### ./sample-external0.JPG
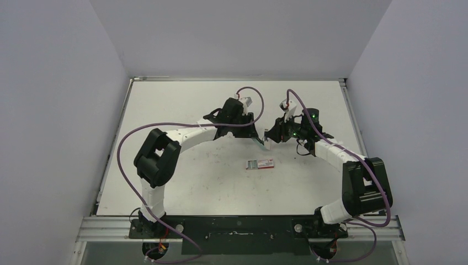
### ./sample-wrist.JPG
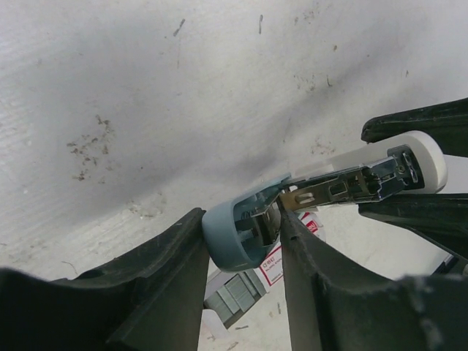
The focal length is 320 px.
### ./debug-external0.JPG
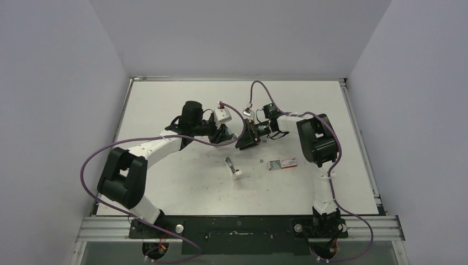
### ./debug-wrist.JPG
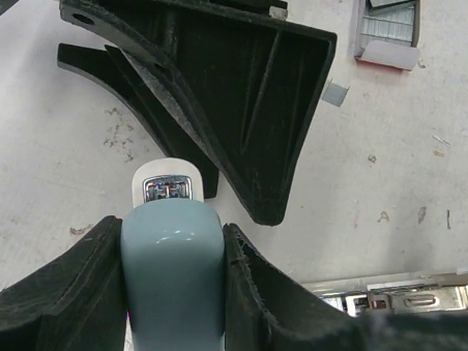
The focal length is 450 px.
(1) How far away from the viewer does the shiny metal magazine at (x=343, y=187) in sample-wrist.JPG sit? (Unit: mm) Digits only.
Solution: 139
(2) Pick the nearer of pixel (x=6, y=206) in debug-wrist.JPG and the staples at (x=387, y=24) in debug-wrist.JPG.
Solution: pixel (x=6, y=206) in debug-wrist.JPG
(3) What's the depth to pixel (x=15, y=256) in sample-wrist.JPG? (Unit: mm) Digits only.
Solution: 177
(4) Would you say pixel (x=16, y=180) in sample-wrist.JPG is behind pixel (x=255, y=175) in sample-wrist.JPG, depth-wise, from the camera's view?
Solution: no
